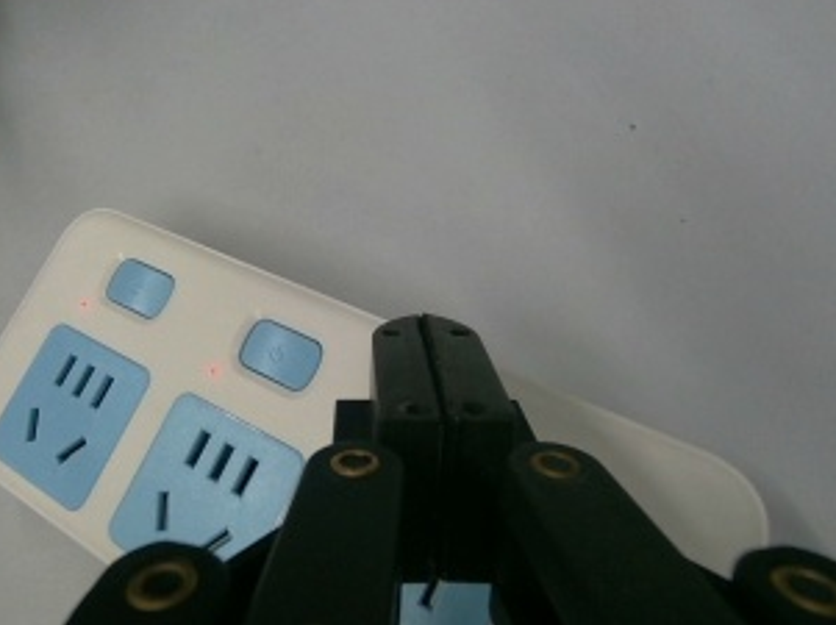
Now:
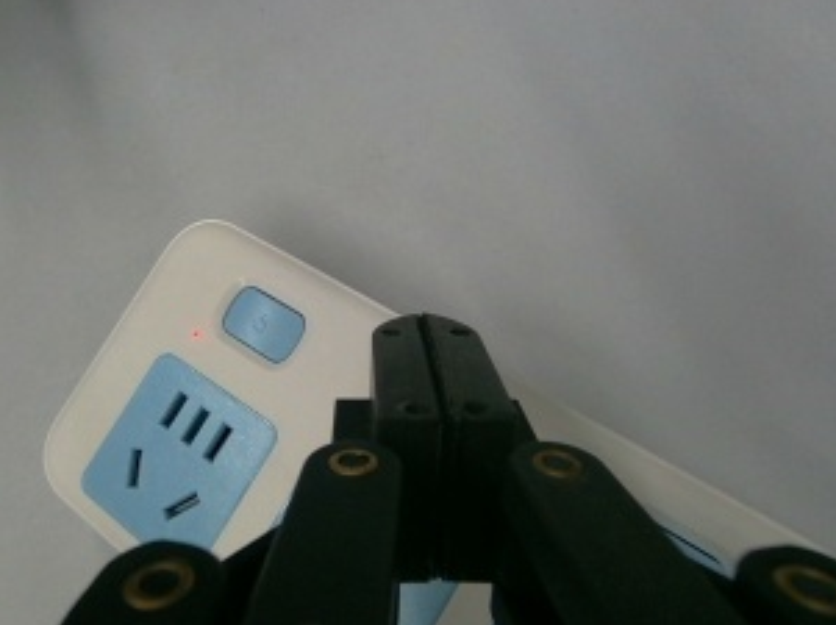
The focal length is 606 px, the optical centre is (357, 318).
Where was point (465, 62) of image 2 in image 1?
[324, 65]
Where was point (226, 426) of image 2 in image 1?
[109, 377]
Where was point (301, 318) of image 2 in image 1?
[170, 278]
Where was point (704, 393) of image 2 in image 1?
[531, 312]
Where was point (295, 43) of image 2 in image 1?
[184, 66]
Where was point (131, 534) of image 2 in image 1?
[29, 482]
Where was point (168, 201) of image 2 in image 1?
[79, 212]
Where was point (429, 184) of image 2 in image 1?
[297, 169]
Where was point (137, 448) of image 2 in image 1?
[35, 407]
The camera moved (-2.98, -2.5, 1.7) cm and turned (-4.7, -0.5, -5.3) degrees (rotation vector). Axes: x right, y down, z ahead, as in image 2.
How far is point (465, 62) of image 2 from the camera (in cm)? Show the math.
In image 1: (324, 65)
Lens distortion: small
Corrected for the turn = (324, 65) rotated by (4.7, 0.5, 5.3) degrees = (355, 3)
Parallax in x = 355 − 465 = -110 px
Pixels from centre = 355 − 357 = -2 px
Depth = (focal length × move right − pixels from centre × move ahead) / parallax = (606 × (-2.98) − (-2) × 1.7) / (-110) = (-1805.88 − (-3.4)) / (-110) = -1802.48 / (-110) = 16.4 cm
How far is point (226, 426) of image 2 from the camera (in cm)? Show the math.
In image 1: (109, 377)
Lens distortion: small
Corrected for the turn = (109, 377) rotated by (4.7, 0.5, 5.3) degrees = (114, 304)
Parallax in y = 304 − 426 = -122 px
Pixels from centre = 304 − 318 = -14 px
Depth = (focal length × move down − pixels from centre × move ahead) / parallax = (606 × (-2.5) − (-14) × 1.7) / (-122) = (-1515 − (-23.8)) / (-122) = -1491.2 / (-122) = 12.2 cm
